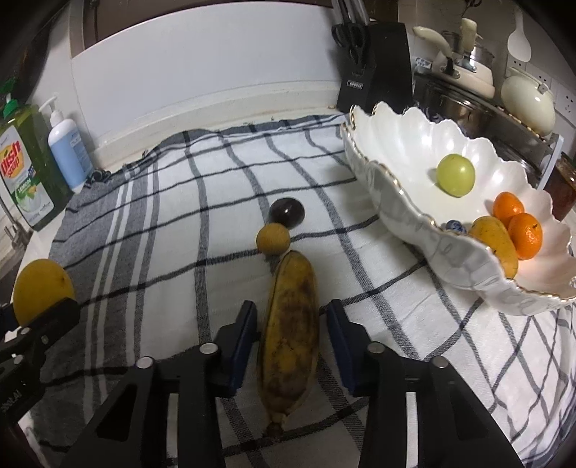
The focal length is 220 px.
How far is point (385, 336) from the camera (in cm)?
11.6
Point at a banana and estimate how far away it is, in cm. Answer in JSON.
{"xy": [290, 335], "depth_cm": 9.6}
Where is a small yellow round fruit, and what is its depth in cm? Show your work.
Location: (273, 239)
Endpoints: (255, 239), (290, 239)
Size in pixels = 290 - 255 = 35 px
Actual size ≈ 2.3 cm
Depth = focal length * actual size / size in pixels = 220 * 2.3 / 35 = 14.5 cm
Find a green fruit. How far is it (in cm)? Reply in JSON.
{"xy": [455, 175], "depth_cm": 17.7}
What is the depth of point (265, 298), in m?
0.14
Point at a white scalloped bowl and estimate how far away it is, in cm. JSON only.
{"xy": [407, 202], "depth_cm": 9.7}
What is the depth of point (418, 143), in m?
0.23
